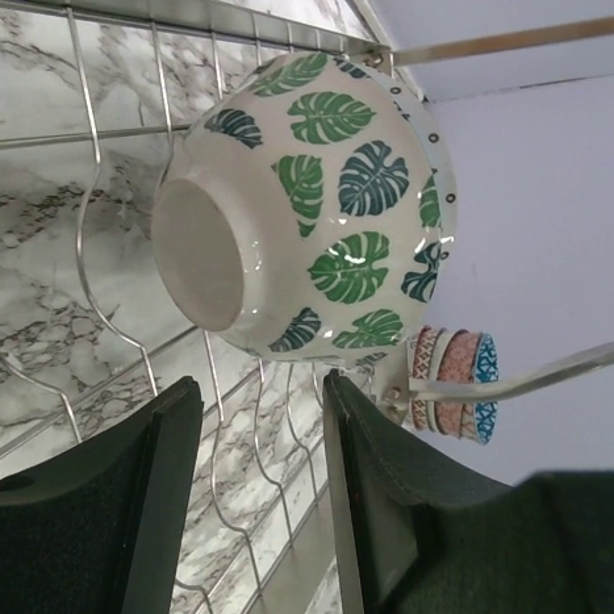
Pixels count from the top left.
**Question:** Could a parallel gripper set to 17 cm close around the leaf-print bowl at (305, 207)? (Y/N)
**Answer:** Y

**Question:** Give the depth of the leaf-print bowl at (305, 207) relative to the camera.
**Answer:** 0.155 m

